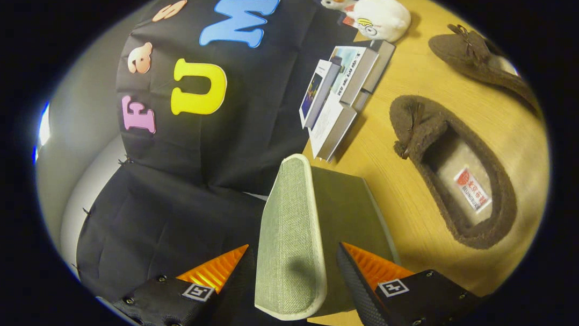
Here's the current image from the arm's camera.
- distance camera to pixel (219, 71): 25.6 inches
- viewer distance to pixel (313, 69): 25.7 inches
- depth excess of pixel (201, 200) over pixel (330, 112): 19.3 inches
